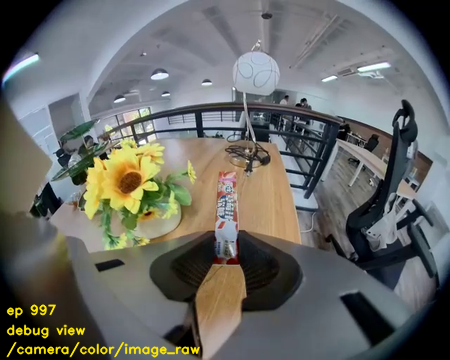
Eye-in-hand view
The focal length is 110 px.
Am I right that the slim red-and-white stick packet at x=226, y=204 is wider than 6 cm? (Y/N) N
